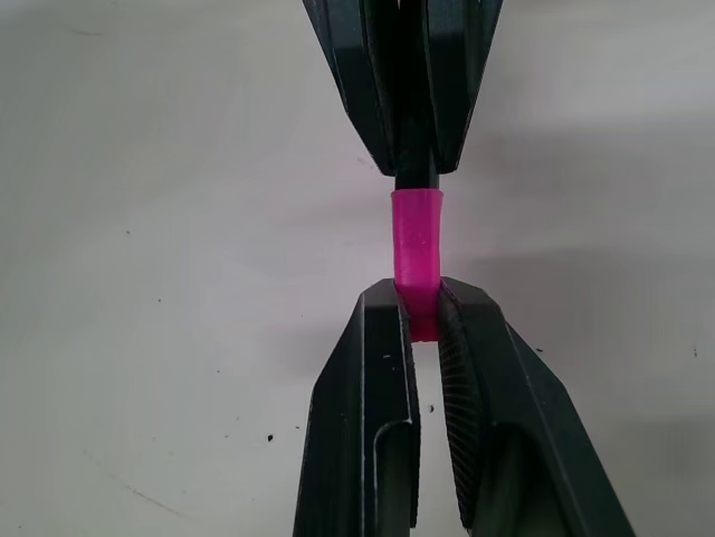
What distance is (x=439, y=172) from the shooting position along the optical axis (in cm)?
9.3

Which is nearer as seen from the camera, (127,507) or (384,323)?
(384,323)

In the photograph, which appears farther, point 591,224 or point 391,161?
point 591,224

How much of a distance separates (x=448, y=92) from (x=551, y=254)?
63 mm

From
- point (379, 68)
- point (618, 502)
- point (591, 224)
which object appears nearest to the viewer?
point (618, 502)

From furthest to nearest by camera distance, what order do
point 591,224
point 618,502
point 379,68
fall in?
1. point 591,224
2. point 379,68
3. point 618,502

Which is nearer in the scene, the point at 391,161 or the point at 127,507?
the point at 391,161

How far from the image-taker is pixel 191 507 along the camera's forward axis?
5.08 inches

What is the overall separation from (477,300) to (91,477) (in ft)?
0.423

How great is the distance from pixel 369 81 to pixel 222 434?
0.359 ft

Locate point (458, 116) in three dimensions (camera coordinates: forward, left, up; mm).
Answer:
(85, -21, 29)

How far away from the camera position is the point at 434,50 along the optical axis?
0.075 meters

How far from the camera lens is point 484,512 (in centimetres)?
6.5

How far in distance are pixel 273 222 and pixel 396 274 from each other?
6.7 centimetres

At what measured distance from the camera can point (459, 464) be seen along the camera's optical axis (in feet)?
0.235

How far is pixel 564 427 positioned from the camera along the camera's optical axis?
60 millimetres

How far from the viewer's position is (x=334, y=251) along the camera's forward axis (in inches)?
5.55

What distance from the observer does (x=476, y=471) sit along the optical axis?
64 millimetres

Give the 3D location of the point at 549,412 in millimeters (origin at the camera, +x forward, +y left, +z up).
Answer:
(61, -28, -20)

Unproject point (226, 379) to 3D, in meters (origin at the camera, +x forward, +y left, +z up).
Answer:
(0.138, 0.039, -0.035)

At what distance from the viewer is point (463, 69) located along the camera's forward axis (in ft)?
0.254

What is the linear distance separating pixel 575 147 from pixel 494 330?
3.22 inches

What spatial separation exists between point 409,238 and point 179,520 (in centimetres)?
10.8
